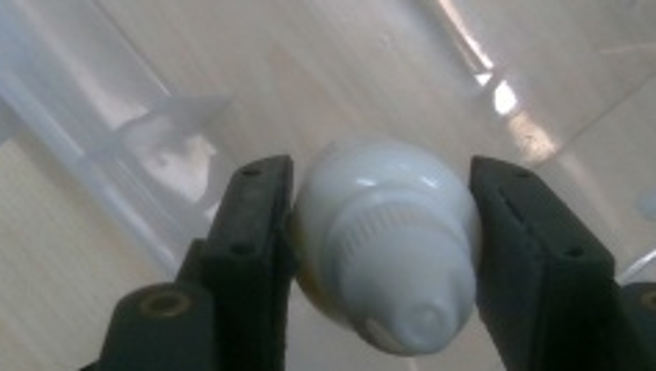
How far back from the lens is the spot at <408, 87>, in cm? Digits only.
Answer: 21.6
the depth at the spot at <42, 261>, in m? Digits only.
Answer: 0.228
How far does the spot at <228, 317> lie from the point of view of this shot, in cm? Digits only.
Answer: 7.5
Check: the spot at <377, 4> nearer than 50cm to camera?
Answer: Yes.
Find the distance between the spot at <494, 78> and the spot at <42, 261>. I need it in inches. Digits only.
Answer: 7.1
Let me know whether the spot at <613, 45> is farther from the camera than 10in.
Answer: No.
